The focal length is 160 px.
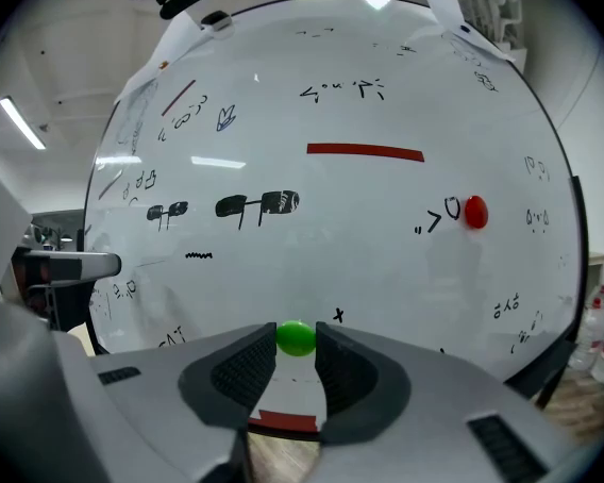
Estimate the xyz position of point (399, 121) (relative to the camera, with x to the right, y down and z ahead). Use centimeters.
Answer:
(9.4, -11.5, 12.0)

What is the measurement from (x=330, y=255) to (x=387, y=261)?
0.151ft

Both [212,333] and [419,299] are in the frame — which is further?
[212,333]

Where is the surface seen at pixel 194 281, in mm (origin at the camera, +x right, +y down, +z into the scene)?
(-109, 40, 141)

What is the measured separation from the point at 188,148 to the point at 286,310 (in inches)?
8.32

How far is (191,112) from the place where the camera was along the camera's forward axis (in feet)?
0.519

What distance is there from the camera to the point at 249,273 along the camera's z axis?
13.3 cm

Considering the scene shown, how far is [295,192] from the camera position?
13.1 centimetres

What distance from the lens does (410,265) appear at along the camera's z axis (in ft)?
0.375

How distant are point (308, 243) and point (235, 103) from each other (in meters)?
0.186

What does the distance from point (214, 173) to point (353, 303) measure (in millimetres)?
178

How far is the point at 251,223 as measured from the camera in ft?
0.443

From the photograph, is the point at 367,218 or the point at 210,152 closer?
the point at 367,218

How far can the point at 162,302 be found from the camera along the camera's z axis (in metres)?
0.148

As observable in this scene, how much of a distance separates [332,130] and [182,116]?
0.214 m

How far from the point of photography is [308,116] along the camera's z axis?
0.133 metres

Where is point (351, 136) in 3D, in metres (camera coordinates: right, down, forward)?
(0.044, -0.094, 0.126)

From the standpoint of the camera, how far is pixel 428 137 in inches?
4.54

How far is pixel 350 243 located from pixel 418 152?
106 mm

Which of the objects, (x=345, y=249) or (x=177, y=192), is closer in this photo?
(x=345, y=249)

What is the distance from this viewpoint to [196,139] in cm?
15.2
